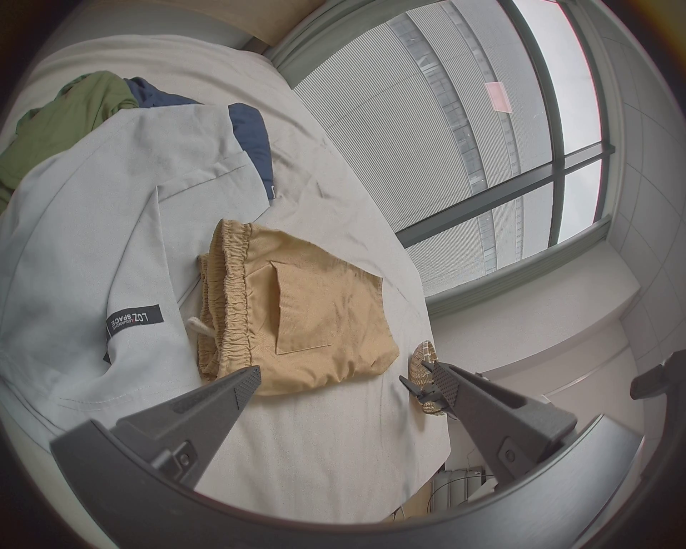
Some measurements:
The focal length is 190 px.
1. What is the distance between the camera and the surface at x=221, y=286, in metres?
0.153 metres
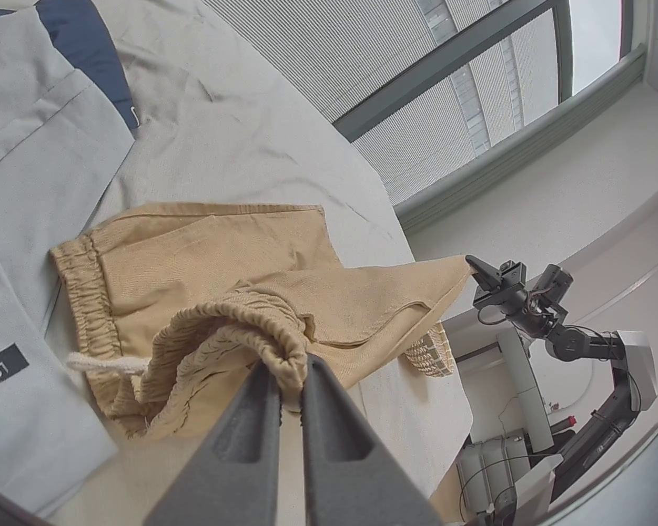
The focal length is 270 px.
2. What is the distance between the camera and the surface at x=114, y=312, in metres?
0.157 metres
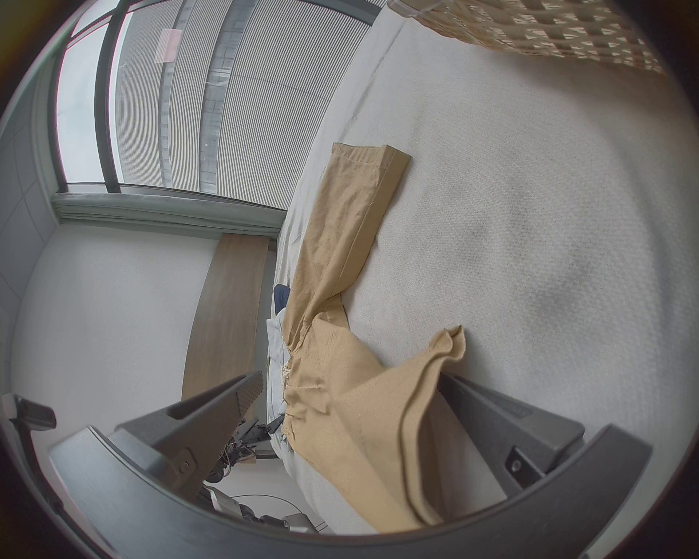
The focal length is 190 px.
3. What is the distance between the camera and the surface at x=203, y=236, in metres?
1.261 metres
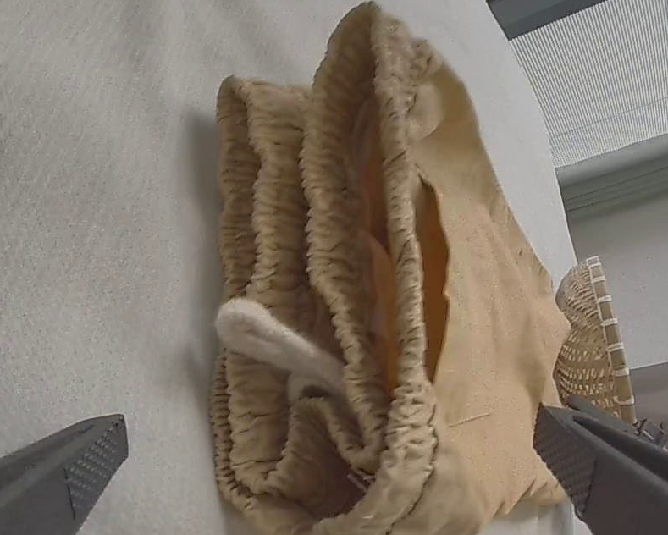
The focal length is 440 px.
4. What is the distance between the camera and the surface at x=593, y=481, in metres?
0.078 metres
